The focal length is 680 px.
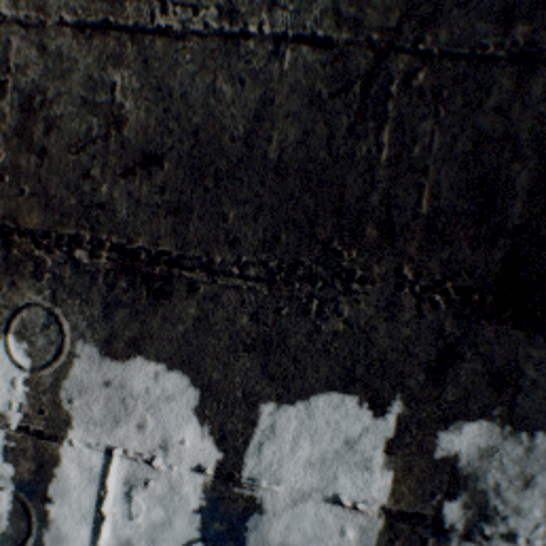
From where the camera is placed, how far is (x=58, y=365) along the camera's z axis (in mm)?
1109

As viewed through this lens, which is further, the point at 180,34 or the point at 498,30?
the point at 180,34

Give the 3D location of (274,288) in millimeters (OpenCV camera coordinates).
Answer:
(-1, 32, 1058)

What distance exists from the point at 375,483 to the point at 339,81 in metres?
0.60

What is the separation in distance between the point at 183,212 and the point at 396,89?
37 cm

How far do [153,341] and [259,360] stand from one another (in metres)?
0.18

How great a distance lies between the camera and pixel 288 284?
1.05 m

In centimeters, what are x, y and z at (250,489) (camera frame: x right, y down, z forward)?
(-4, 34, 102)

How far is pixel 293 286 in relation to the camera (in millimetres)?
1053

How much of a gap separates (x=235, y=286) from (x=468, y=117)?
413 mm

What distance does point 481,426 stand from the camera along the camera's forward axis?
3.20 feet

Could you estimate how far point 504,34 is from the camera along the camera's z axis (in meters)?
1.02

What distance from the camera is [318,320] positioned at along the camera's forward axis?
3.41 feet

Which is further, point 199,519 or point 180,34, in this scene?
point 180,34

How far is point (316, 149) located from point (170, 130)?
0.78ft

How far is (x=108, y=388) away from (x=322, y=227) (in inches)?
16.9

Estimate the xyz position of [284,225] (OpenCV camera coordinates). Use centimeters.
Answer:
(1, -6, 107)

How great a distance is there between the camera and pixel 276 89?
42.8 inches

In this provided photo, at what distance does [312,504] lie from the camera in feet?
3.29

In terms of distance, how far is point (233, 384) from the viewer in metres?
1.05
